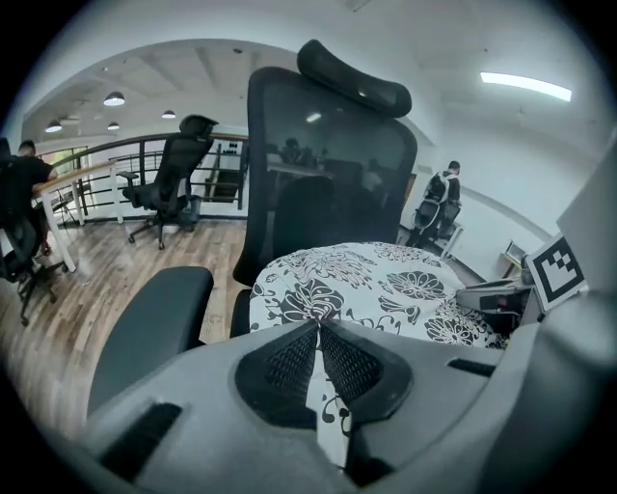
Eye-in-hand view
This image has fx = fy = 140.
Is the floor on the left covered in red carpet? No, the floor on the left has a wood-plank look.
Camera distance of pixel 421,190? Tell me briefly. Close to 268.2 cm.
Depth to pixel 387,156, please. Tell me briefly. Close to 34.5 cm.
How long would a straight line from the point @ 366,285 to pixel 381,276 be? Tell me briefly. Straight line: 5.1 cm.
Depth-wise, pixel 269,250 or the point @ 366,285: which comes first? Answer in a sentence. The closer one is the point @ 366,285.
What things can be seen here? Office chairs, patterned cloth, gripper, desks, people, railing, ceiling lights
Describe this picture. A wide-angle view from a gripper shows a patterned cloth on a mesh office chair, with people, desks and other chairs in a bright office behind it.
